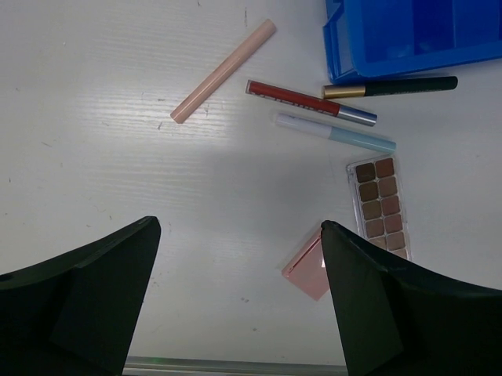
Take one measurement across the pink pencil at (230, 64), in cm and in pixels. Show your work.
Actual size ≈ 13.0 cm
Endpoints: (174, 120), (272, 23)
Apparent size = √((272 - 174)² + (120 - 23)²) = 138 px
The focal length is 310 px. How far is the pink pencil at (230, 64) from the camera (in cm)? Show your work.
Distance from the camera = focal length · actual size / apparent size = 310 · 13.0 / 138 = 29.2 cm
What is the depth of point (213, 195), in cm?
32.3
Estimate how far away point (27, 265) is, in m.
0.333
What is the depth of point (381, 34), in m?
0.293
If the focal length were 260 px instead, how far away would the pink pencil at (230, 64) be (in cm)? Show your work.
Distance from the camera = focal length · actual size / apparent size = 260 · 13.0 / 138 = 24.5 cm
